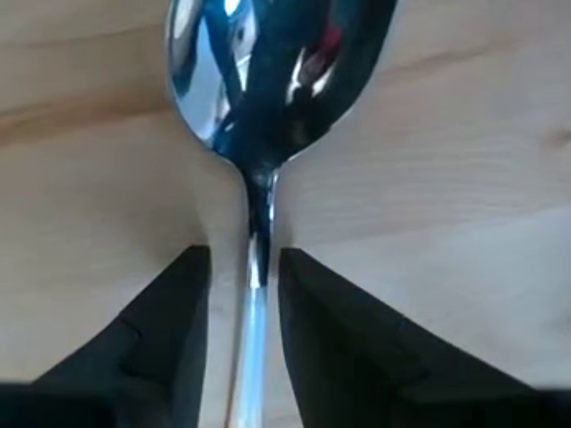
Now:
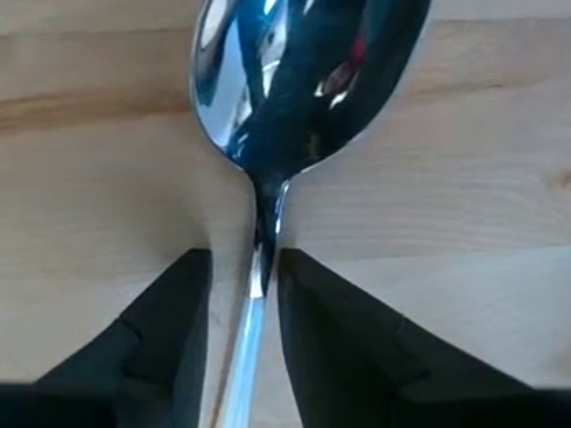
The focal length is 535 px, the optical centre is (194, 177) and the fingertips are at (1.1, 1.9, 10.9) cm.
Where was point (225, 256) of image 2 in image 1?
[223, 248]
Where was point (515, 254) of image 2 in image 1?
[515, 219]
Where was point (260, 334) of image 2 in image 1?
[264, 323]
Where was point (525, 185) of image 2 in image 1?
[518, 150]
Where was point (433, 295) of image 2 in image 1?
[434, 266]
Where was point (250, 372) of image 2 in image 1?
[257, 361]
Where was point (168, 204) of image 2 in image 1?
[160, 204]
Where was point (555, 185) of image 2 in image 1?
[548, 147]
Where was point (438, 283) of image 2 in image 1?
[438, 254]
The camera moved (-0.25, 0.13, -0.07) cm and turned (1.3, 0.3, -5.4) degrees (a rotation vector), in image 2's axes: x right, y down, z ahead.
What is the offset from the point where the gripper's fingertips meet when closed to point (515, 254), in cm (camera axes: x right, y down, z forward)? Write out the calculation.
Same point in image 1: (515, 219)
Lens distortion: small, but the shift is too small to rely on once the turn is undone
Estimated depth ≈ 10.2 cm
Right of the camera = (x - centre x) × depth / focal length = (515 - 194) × 10.2 / 535 = 6.1 cm
Down from the camera = (y - centre y) × depth / focal length = (254 - 177) × 10.2 / 535 = 1.5 cm
Offset = (right, down, depth) - fingertips = (6.1, 1.5, 10.2) - (1.1, 1.9, 10.9) = (5.0, -0.4, -0.7) cm
Between the fingers? no
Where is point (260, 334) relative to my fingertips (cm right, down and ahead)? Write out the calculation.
Same point in image 1: (264, 323)
Lens distortion: small
Corrected for the turn = (264, 323) rotated by (-1.3, -0.3, 5.4) degrees = (247, 342)
Disparity in x = 247 - 260 = -13 px
Pixels from centre = 247 - 194 = 53 px
Depth = (focal length × move right - pixels from centre × move ahead) / disparity = (535 × (-0.25) - 53 × (-0.07)) / (-13) = (-133.75 - (-3.71)) / (-13) = -130.04 / (-13) = 10.0 cm
Right of the camera = (x - centre x) × depth / focal length = (260 - 194) × 10.0 / 535 = 1.2 cm
Down from the camera = (y - centre y) × depth / focal length = (334 - 177) × 10.0 / 535 = 2.9 cm
Offset = (right, down, depth) - fingertips = (1.2, 2.9, 10.0) - (1.1, 1.9, 10.9) = (0.1, 1.0, -0.9) cm
Between the fingers? yes
